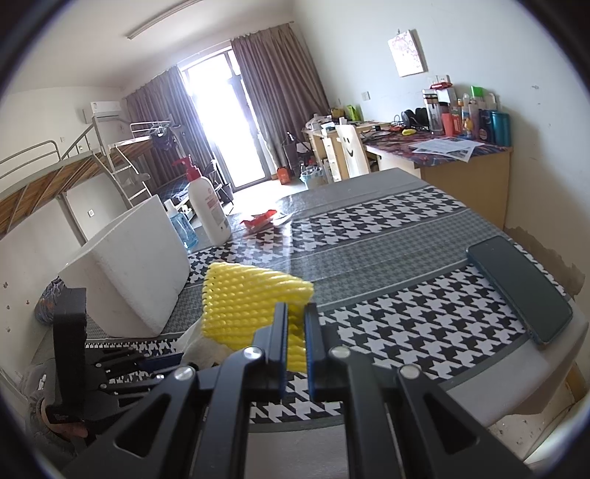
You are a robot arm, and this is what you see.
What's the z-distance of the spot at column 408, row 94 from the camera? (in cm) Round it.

About 111 cm from the camera.

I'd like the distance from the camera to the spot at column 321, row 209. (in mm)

That's 453 mm.

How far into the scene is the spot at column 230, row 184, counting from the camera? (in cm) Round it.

That's 374 cm.

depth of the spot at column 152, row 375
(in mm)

166 mm from the camera.

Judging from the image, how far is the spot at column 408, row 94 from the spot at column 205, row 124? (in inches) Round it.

About 130 in.

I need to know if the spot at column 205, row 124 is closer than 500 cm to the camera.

yes

